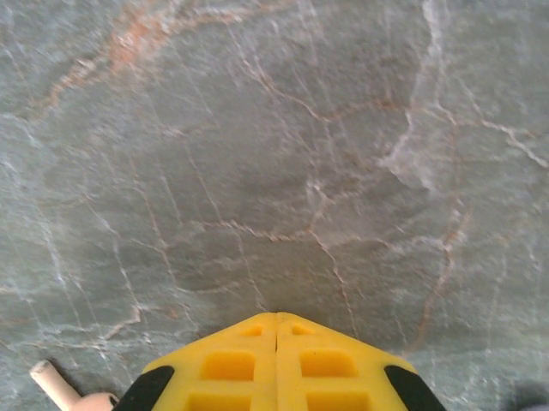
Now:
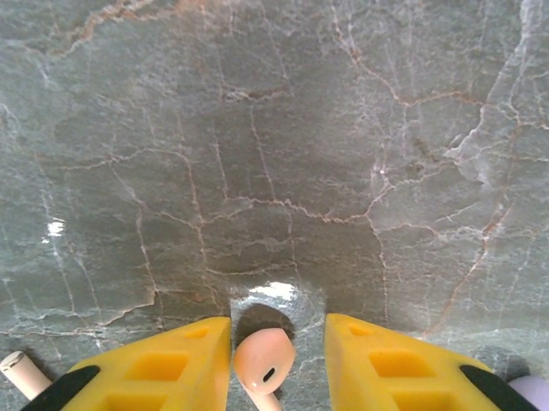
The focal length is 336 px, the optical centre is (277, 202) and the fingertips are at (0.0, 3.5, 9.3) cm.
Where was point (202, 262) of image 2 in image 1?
[171, 282]
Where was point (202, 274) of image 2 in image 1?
[173, 293]
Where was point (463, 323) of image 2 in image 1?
[446, 341]
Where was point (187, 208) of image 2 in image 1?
[150, 234]
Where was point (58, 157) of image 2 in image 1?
[49, 199]
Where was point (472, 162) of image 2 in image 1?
[411, 169]
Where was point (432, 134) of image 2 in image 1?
[360, 145]
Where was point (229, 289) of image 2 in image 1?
[199, 306]
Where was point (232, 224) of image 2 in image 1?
[190, 247]
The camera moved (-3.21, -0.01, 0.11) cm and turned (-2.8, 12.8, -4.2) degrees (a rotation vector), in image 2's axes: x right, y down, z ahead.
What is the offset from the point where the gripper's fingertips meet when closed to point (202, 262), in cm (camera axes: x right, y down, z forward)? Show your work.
Match in image 1: (171, 282)
Lens distortion: small
With the camera's turn undone = (171, 282) rotated by (2.8, -12.8, 4.2) degrees = (77, 261)
Parallax in x = 77 - 202 = -125 px
Pixels from centre = 77 - 277 = -200 px
Depth = (focal length · move right - pixels from centre · move ahead) / parallax = (336 · (-3.21) - (-200) · 0.11) / (-125) = (-1078.56 - (-22)) / (-125) = -1056.56 / (-125) = 8.5 cm
Right of the camera = (x - centre x) · depth / focal length = (202 - 277) · 8.5 / 336 = -1.9 cm
Down from the camera = (y - centre y) · depth / focal length = (262 - 202) · 8.5 / 336 = 1.5 cm
From the fingertips = (right, down, depth) - fingertips = (-1.9, 1.5, 8.5) - (0.0, 3.5, 9.3) = (-1.9, -2.0, -0.8) cm
Between the fingers? no
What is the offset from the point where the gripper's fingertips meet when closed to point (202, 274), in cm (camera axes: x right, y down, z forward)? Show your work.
Match in image 1: (173, 293)
Lens distortion: small
With the camera's turn undone = (173, 293) rotated by (2.8, -12.8, 4.2) degrees = (78, 273)
Parallax in x = 78 - 202 = -124 px
Pixels from centre = 78 - 277 = -199 px
Depth = (focal length · move right - pixels from centre · move ahead) / parallax = (336 · (-3.21) - (-199) · 0.11) / (-124) = (-1078.56 - (-21.89)) / (-124) = -1056.67 / (-124) = 8.5 cm
Right of the camera = (x - centre x) · depth / focal length = (202 - 277) · 8.5 / 336 = -1.9 cm
Down from the camera = (y - centre y) · depth / focal length = (274 - 202) · 8.5 / 336 = 1.8 cm
From the fingertips = (right, down, depth) - fingertips = (-1.9, 1.8, 8.5) - (0.0, 3.5, 9.3) = (-1.9, -1.7, -0.8) cm
Between the fingers? no
